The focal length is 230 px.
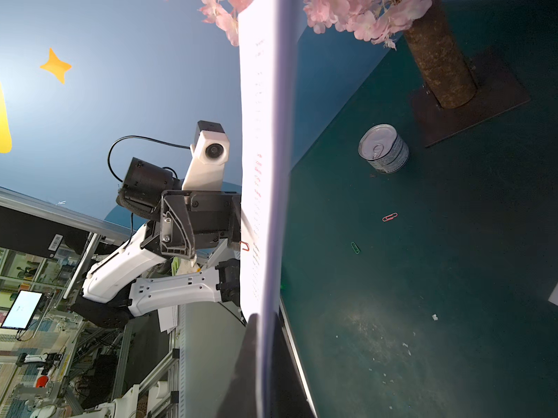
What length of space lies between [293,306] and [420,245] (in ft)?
0.985

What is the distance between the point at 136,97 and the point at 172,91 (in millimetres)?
90

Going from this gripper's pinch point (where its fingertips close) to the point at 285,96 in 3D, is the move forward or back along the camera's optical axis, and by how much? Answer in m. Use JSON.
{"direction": "back", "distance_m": 0.031}

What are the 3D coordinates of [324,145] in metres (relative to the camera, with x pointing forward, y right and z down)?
(0.709, 0.133, -0.181)

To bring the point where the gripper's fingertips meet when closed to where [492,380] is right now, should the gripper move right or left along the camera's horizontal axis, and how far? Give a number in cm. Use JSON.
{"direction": "right", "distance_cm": 26.7}

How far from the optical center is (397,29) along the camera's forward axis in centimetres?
31.3

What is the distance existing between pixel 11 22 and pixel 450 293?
92.0 cm

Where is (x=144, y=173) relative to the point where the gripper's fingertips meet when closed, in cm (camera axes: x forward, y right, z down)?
(20.0, -17.2, -9.0)

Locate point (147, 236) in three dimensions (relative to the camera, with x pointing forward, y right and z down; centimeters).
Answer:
(39.7, -23.2, 4.4)

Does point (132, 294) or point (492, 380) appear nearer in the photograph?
point (492, 380)

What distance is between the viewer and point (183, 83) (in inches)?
22.46

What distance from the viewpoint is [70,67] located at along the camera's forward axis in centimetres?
47.6

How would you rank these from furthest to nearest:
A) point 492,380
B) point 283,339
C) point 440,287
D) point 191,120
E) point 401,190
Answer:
point 191,120
point 401,190
point 440,287
point 492,380
point 283,339

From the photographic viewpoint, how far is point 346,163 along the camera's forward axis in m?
0.619

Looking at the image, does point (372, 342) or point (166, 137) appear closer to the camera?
point (372, 342)

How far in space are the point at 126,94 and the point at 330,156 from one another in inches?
21.94

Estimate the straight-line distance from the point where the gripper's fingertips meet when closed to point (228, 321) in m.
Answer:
0.710

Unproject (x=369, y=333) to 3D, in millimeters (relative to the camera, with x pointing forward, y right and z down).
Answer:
(442, 156, 202)

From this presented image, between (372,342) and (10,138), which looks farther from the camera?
(10,138)

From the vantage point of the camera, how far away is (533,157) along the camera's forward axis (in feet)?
1.203

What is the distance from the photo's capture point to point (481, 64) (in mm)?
459

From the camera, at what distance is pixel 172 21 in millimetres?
491

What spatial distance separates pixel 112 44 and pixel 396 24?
56.8cm

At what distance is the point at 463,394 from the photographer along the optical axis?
33.8 cm

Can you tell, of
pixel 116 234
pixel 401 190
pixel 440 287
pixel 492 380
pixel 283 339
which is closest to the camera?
pixel 283 339

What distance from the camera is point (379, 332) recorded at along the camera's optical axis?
0.430 metres

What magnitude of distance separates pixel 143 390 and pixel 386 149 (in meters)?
1.190
